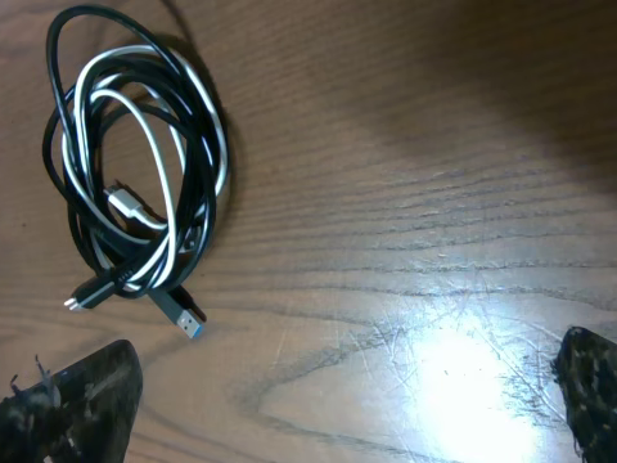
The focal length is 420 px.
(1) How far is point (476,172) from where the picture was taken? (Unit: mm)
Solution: roughly 149 millimeters
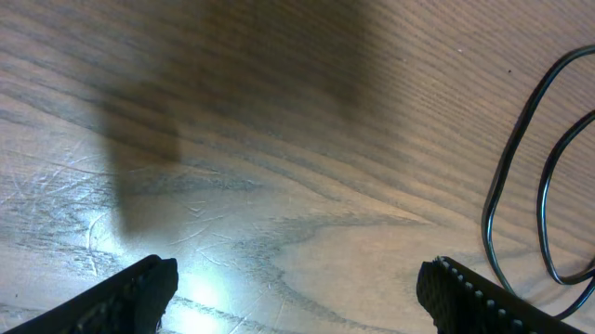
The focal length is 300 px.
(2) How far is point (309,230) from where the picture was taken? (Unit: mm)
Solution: roughly 158 millimeters
